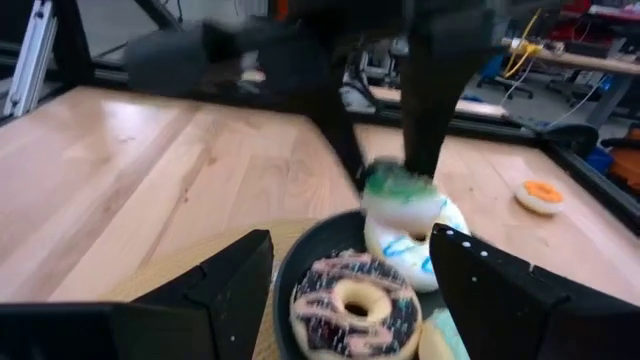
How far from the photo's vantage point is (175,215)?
28.7 centimetres

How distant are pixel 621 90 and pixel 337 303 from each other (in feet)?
9.967

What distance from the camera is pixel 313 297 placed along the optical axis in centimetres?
19.6

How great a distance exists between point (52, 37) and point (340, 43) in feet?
1.594

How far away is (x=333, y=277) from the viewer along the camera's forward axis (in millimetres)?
209

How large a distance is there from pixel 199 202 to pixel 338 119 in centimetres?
22.1

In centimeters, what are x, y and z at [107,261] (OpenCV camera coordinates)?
(-15.9, 5.9, 23.8)

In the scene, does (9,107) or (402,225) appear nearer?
(402,225)

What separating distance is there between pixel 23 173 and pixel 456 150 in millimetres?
507

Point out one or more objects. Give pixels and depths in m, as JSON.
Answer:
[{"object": "held donut", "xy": [400, 195], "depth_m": 0.124}]

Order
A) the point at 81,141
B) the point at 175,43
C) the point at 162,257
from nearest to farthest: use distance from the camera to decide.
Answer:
1. the point at 175,43
2. the point at 162,257
3. the point at 81,141

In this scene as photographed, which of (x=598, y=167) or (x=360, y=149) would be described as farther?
(x=598, y=167)

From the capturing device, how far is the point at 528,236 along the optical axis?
0.332 m

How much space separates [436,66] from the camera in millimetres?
111

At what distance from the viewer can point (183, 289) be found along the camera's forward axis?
0.062 m

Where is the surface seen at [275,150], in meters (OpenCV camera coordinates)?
(-0.058, -0.039, 0.401)

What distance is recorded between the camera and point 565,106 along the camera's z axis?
3.237m

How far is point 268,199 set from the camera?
0.323 meters
